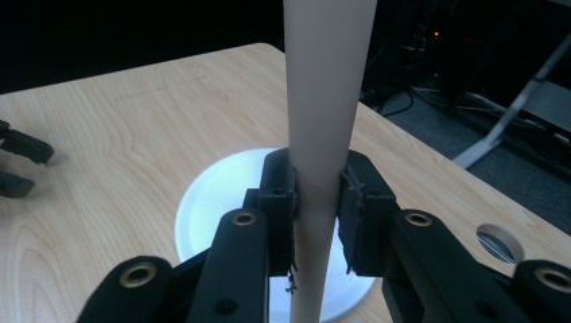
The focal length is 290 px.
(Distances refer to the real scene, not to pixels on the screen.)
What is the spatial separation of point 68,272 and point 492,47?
1.683 metres

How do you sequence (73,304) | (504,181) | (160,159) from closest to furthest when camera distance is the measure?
1. (73,304)
2. (160,159)
3. (504,181)

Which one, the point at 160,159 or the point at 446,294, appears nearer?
the point at 446,294

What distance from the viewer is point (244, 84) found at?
507 mm

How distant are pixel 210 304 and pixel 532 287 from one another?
5.8 centimetres

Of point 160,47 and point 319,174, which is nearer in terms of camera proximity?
point 319,174

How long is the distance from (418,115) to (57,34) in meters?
1.531

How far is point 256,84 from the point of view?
1.681 ft

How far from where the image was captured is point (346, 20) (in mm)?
60

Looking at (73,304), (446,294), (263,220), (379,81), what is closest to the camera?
(446,294)

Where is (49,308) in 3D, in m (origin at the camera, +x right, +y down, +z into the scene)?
(-0.183, 0.115, 0.226)

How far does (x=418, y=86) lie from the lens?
66.38 inches

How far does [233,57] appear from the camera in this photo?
0.575 meters

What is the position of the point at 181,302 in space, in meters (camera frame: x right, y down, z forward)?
(-0.022, 0.030, 0.062)

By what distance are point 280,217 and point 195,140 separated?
33.6 centimetres

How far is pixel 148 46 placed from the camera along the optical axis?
105.4 centimetres

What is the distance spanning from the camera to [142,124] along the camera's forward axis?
1.305ft

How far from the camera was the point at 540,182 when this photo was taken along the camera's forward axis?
1.239 meters

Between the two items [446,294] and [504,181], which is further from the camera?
[504,181]

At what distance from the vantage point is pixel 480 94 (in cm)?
159.6

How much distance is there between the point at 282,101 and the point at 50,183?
32.4cm

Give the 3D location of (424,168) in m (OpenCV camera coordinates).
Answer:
(0.191, 0.011, 0.399)

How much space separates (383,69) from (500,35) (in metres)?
0.505
